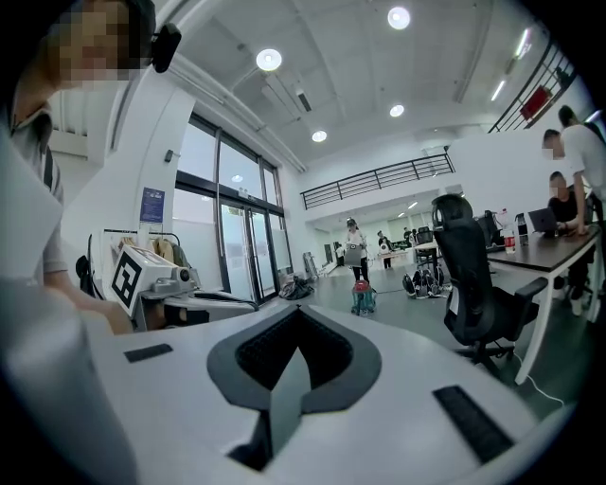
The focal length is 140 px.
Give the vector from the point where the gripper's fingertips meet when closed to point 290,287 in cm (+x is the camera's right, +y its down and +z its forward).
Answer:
(-21.0, 121.4, 340.2)

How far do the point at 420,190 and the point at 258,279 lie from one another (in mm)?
6133

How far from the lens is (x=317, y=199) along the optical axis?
5942mm

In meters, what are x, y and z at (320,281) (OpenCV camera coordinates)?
(0.773, 1.574, 4.925)

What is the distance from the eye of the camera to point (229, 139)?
10.707 ft

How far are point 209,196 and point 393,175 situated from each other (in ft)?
19.636

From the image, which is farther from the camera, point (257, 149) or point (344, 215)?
point (344, 215)

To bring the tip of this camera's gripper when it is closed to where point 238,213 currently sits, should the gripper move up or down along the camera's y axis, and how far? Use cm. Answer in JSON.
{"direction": "up", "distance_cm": 62.2}

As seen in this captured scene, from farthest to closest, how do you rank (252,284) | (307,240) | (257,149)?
(307,240), (257,149), (252,284)

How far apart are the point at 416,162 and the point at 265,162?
19.032ft

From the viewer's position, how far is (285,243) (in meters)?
4.927

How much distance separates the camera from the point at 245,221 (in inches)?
132.24

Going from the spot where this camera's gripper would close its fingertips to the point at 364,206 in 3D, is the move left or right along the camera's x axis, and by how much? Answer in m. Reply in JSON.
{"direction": "right", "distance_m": 2.466}

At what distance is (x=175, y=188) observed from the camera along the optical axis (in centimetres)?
196.9

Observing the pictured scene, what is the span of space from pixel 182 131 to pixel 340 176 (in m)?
5.382

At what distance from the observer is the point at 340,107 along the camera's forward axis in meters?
3.804

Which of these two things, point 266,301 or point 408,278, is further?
point 266,301

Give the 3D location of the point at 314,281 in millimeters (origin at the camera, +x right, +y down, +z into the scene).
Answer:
(593, 1636, 5132)

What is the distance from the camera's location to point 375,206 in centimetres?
512.8

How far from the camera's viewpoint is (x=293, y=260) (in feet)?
16.225

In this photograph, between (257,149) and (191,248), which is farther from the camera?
(257,149)

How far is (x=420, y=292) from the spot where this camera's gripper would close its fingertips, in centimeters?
278.1

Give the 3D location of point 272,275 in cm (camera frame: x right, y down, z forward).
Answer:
(-74.8, 106.2, 392.5)

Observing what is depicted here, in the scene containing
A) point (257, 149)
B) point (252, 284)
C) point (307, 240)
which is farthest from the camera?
point (307, 240)

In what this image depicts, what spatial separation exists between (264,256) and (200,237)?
5.897 ft

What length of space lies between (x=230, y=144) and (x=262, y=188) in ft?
5.275

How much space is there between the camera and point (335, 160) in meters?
5.635
